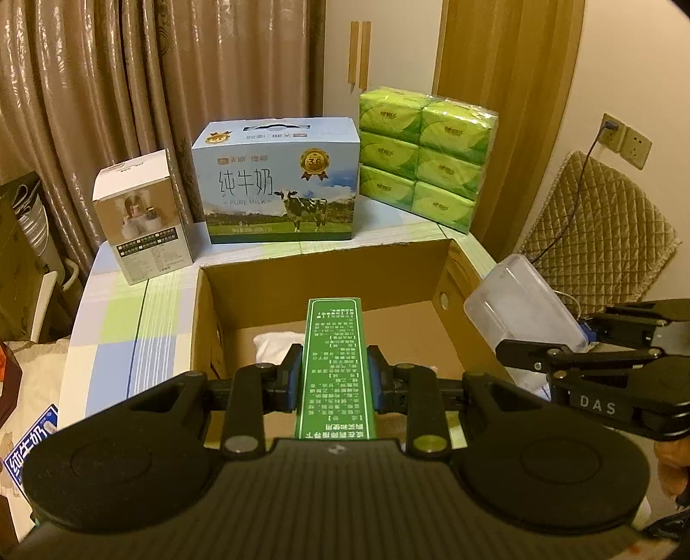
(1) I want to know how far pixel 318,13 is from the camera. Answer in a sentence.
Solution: The z-distance from the camera to pixel 318,13 is 101.7 centimetres.
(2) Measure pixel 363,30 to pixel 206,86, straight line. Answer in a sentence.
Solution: The Euclidean distance from pixel 363,30 to pixel 206,86 measures 71.1 centimetres.
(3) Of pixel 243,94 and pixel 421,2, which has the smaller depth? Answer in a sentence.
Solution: Between pixel 243,94 and pixel 421,2, the one more in the foreground is pixel 421,2.
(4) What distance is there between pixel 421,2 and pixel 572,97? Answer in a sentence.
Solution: Taking depth into account, pixel 421,2 and pixel 572,97 are 55.0 centimetres apart.
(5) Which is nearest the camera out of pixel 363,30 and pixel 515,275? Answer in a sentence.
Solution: In the depth comparison of pixel 363,30 and pixel 515,275, the closer one is pixel 515,275.
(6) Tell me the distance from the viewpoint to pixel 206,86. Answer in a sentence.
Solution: From where the picture was taken, pixel 206,86 is about 109.2 centimetres away.
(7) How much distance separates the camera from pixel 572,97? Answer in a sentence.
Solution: Pixel 572,97 has a depth from the camera of 66.1 centimetres.
